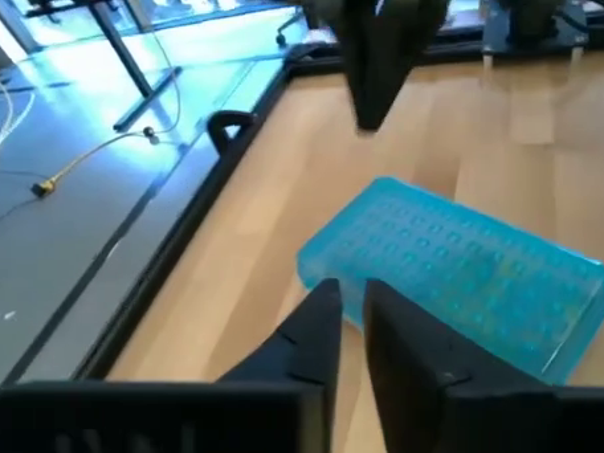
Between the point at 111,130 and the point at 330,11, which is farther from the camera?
the point at 111,130

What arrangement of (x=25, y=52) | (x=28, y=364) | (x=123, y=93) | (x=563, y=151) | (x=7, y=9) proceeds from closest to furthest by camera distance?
(x=563, y=151), (x=28, y=364), (x=123, y=93), (x=7, y=9), (x=25, y=52)

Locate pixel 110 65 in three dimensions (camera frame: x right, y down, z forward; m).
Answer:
(-1.657, -1.395, 3.737)

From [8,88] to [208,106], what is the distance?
2.674 metres

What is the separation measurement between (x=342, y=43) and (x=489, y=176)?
0.859 feet

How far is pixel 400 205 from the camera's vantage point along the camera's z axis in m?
0.367

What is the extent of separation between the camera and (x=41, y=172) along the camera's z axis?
276.3cm

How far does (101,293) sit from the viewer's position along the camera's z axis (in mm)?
1837

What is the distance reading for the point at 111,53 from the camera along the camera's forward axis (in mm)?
3946

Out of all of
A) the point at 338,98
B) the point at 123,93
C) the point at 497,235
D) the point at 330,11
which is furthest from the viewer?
the point at 123,93

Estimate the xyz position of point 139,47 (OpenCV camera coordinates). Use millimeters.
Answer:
(-1380, -1528, 3668)

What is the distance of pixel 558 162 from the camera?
431 millimetres

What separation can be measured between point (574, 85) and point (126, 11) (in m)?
4.001

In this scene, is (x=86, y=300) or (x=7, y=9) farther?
(x=7, y=9)

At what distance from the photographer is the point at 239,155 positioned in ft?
1.960

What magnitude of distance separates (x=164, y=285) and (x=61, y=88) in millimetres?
4005

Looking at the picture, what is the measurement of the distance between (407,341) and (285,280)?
1.180 feet

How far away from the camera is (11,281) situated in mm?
2078

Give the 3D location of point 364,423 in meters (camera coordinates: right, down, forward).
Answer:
(0.046, 0.144, 0.311)

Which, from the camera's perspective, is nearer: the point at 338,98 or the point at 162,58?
the point at 338,98

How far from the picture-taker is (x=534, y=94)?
1.692 ft

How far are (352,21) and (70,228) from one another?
2345mm

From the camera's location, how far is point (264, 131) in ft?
2.080
